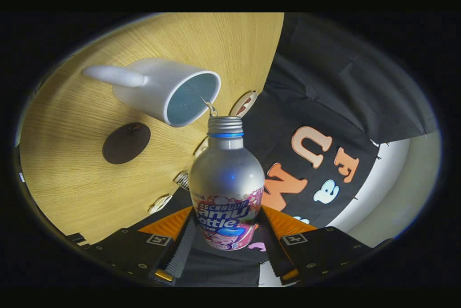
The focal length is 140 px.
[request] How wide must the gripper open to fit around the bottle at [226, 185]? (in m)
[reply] 0.063 m.
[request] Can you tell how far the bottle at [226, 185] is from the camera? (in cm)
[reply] 10.3 cm.
